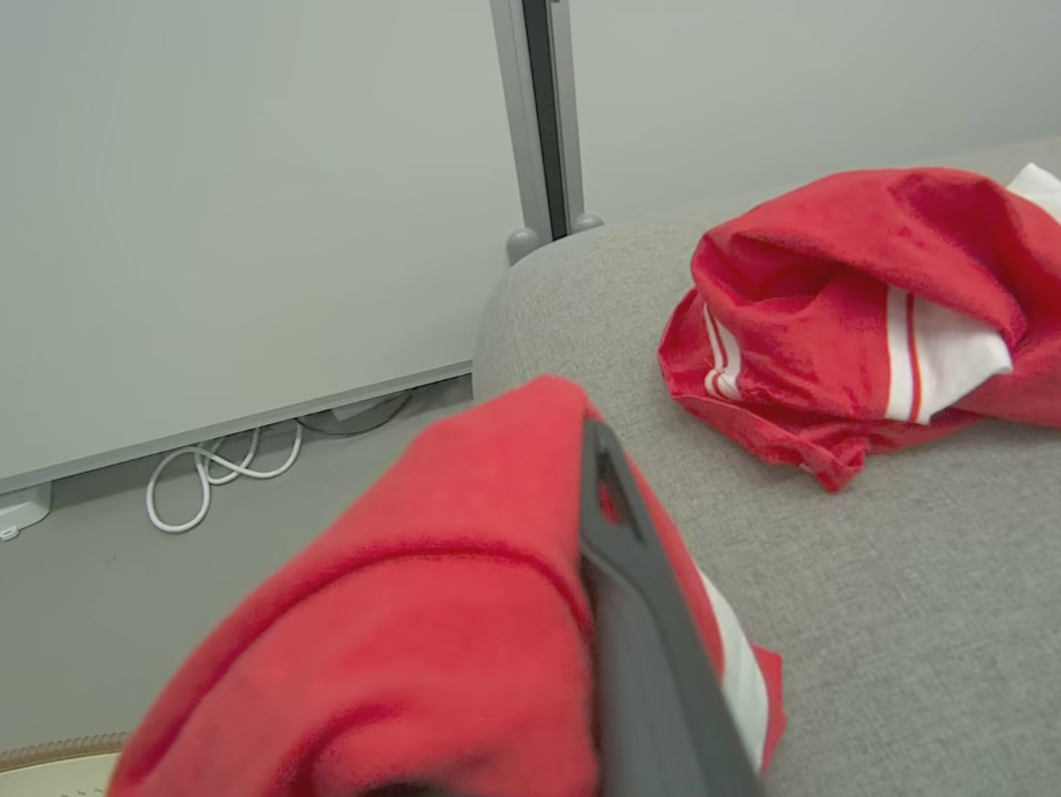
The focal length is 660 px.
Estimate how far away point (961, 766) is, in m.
0.186
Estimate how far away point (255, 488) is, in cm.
82.7
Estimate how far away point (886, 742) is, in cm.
19.5
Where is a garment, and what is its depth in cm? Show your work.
Location: (910, 301)
Edge pixels: (873, 171), (939, 435)
Span in pixels = sqrt((939 - 873)^2 + (435 - 171)^2) = 272 px
Physical span ≈ 10.9 cm
Distance from the camera = focal length * physical span / span in pixels = 660 * 10.9 / 272 = 26.4 cm
